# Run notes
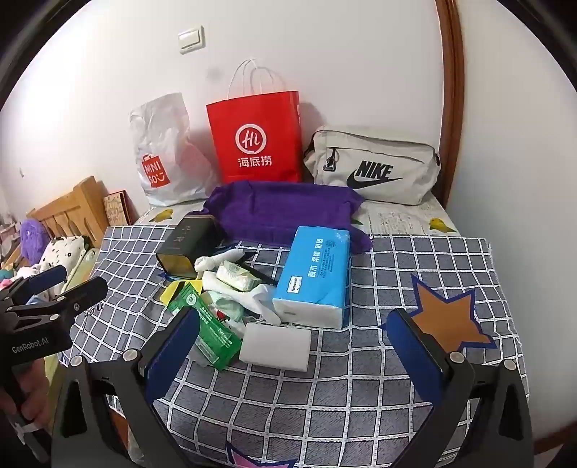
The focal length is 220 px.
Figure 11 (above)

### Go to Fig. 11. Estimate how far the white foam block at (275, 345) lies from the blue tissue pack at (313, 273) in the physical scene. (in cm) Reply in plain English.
Measured point to point, the blue tissue pack at (313, 273) and the white foam block at (275, 345) are 10.5 cm apart.

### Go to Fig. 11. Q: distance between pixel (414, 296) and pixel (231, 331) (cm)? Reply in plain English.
The real-world distance between pixel (414, 296) and pixel (231, 331) is approximately 27.7 cm.

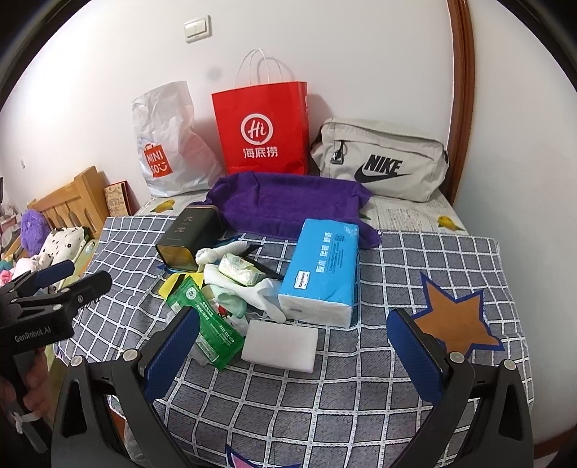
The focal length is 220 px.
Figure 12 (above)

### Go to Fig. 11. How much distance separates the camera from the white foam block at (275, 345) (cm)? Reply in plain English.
In camera coordinates, the white foam block at (275, 345) has a depth of 24.1 cm.

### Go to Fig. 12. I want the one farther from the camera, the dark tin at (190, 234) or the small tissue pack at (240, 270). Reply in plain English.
Between the dark tin at (190, 234) and the small tissue pack at (240, 270), the one lying at greater depth is the dark tin.

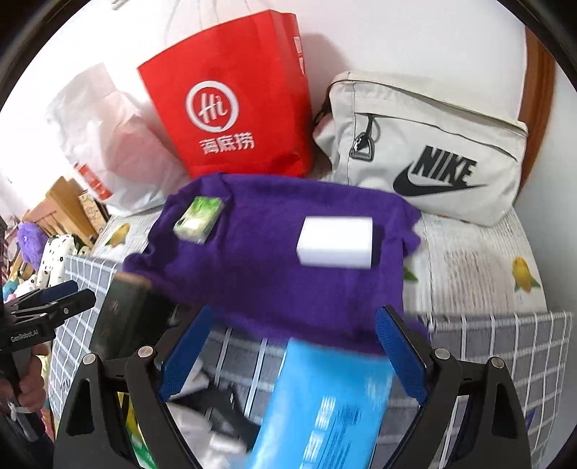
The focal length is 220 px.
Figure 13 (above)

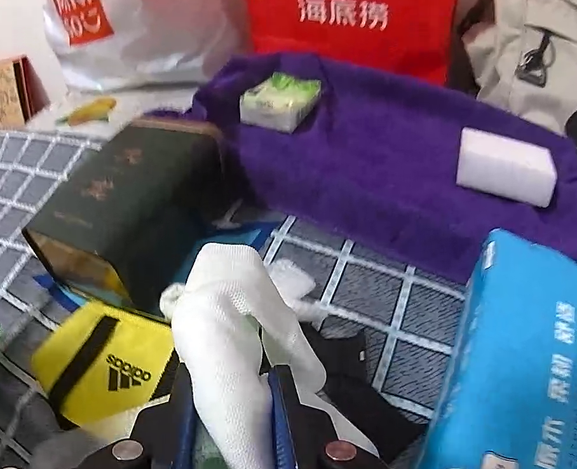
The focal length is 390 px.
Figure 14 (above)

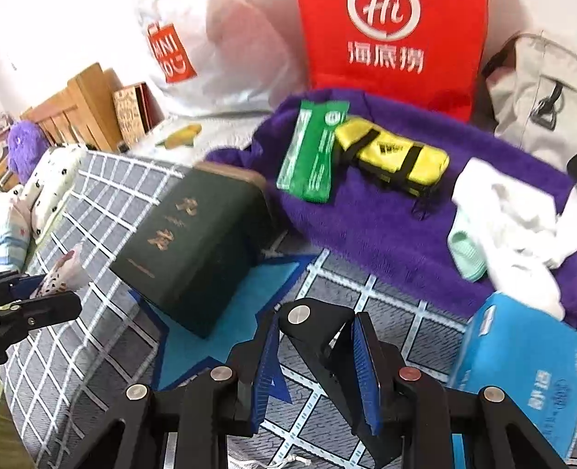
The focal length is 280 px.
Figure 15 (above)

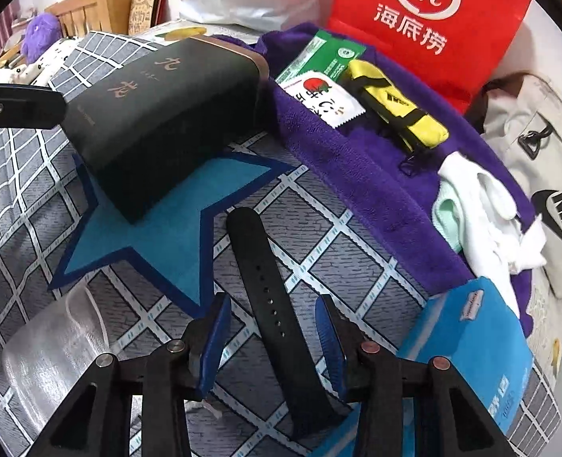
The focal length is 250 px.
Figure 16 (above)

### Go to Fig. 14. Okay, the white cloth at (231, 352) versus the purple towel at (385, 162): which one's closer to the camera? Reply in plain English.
Comparing how far the white cloth at (231, 352) and the purple towel at (385, 162) are from the camera, the nearer is the white cloth.

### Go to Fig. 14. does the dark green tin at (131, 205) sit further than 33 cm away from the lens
no

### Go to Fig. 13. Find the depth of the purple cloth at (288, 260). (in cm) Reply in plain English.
By my estimate, the purple cloth at (288, 260) is 26.7 cm from the camera.

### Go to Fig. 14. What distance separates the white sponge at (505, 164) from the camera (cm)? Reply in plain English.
The scene depth at the white sponge at (505, 164) is 26.3 cm.

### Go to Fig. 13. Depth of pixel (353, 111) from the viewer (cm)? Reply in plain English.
Looking through the camera, pixel (353, 111) is about 24.8 cm away.

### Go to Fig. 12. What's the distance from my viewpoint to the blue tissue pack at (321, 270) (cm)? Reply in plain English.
The blue tissue pack at (321, 270) appears at a camera distance of 27.0 cm.

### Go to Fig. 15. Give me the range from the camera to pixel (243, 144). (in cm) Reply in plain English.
The range from the camera to pixel (243, 144) is 35.2 cm.

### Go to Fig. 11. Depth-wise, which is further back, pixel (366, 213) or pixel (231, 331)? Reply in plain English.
Ranking pixel (366, 213) and pixel (231, 331) by depth, the farther comes out as pixel (366, 213).

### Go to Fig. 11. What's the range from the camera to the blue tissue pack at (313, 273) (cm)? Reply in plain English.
Looking through the camera, the blue tissue pack at (313, 273) is about 28.9 cm away.

